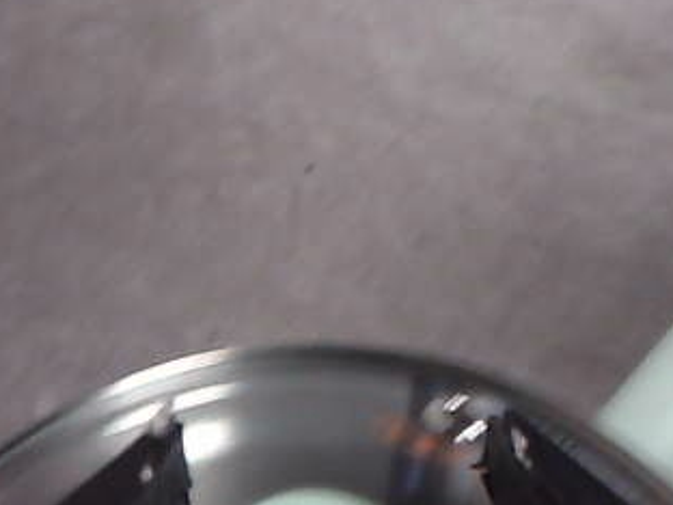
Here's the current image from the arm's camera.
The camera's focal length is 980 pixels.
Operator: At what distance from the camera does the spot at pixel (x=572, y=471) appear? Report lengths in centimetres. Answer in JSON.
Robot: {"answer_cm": 10.3}
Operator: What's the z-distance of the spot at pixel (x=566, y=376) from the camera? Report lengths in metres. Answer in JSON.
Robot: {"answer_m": 0.401}
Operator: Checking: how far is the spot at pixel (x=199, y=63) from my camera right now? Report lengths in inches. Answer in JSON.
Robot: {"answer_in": 23.3}
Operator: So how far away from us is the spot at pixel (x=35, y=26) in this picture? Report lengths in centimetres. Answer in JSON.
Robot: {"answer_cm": 62.1}
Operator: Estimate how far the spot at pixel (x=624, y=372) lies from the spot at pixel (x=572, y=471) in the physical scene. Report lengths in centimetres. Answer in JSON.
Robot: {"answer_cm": 31.5}
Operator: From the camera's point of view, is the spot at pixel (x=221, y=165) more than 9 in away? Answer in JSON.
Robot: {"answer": true}
